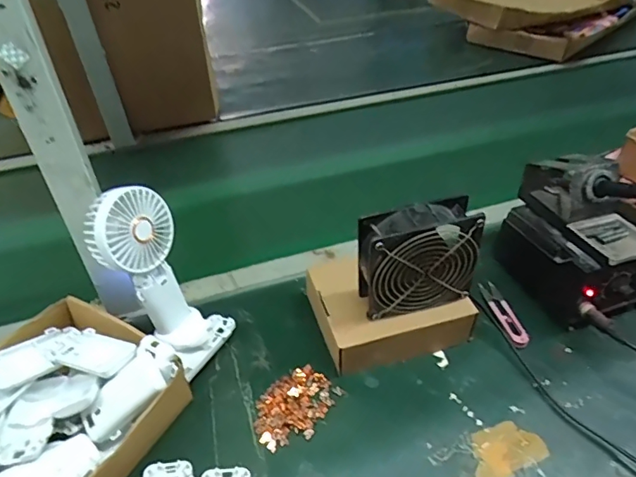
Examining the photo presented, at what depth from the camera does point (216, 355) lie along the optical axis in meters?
0.555

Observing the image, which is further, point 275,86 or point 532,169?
point 275,86

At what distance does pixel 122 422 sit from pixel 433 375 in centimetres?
32.2

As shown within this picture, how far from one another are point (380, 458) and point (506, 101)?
836 millimetres

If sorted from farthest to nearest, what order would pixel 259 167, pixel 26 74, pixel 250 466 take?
pixel 259 167, pixel 250 466, pixel 26 74

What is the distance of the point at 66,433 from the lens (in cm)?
46.3

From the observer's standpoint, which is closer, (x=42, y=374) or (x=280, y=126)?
(x=42, y=374)

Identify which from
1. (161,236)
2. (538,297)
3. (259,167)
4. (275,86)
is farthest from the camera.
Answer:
(275,86)

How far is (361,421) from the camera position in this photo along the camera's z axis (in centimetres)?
49.3

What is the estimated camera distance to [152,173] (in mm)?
933

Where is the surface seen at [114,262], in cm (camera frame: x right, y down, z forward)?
(-20.1, 2.3, 47.5)

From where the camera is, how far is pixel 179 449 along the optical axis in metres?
0.466

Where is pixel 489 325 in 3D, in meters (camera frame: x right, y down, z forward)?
(0.204, 0.104, 0.573)

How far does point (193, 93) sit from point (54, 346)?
0.599 m

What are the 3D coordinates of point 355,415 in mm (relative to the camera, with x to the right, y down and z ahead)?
(38, 183, 496)

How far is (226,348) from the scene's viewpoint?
0.562 metres

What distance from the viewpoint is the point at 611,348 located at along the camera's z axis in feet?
1.788

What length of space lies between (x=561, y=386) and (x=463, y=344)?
0.106 meters

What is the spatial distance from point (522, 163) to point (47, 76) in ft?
3.000

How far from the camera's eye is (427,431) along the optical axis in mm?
483

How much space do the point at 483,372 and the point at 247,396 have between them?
0.258 m

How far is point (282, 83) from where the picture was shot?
1256 mm

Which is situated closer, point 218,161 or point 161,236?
point 161,236
